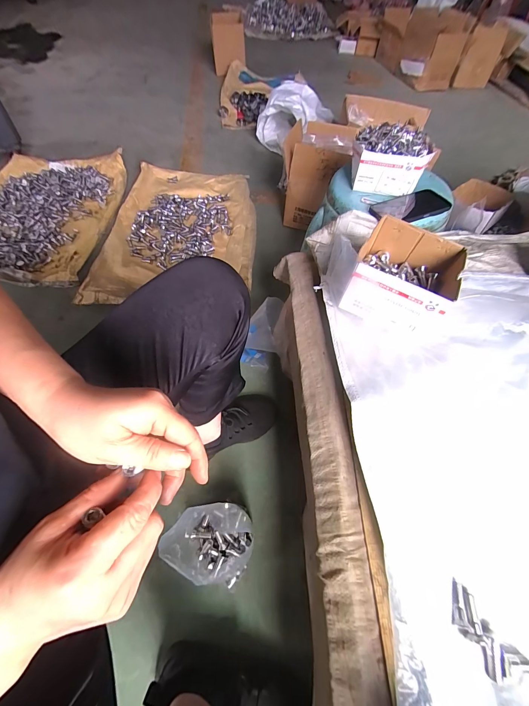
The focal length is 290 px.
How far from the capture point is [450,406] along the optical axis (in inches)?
14.43

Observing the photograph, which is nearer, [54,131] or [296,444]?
[296,444]

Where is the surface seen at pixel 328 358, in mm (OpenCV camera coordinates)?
(95, 7, 427)

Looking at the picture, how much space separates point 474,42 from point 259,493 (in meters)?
2.55

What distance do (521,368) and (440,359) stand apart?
0.11 meters

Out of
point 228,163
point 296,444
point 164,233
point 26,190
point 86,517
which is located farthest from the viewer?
point 228,163

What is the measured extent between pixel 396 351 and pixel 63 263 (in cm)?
106.8

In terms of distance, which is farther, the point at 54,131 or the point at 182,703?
the point at 54,131

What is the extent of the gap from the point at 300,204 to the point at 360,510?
992mm

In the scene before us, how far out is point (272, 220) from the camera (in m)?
1.15

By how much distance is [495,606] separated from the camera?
28.4 cm

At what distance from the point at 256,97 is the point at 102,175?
1.16 m

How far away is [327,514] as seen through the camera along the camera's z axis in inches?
13.29

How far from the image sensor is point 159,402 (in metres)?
0.21

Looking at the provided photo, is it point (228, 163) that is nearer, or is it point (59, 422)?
point (59, 422)

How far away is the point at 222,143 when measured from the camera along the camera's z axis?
1572 millimetres

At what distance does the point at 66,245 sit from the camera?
1.02 meters

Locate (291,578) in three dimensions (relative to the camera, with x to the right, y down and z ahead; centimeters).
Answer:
(4.9, 41.2, 52.9)

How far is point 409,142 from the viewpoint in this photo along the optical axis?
587 mm

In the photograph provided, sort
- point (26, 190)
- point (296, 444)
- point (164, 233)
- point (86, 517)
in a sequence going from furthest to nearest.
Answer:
point (26, 190) > point (164, 233) > point (296, 444) > point (86, 517)

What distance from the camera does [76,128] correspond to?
1.65 m

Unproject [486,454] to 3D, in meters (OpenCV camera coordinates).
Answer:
(0.272, 0.124, 0.354)

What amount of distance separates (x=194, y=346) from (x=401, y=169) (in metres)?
0.57
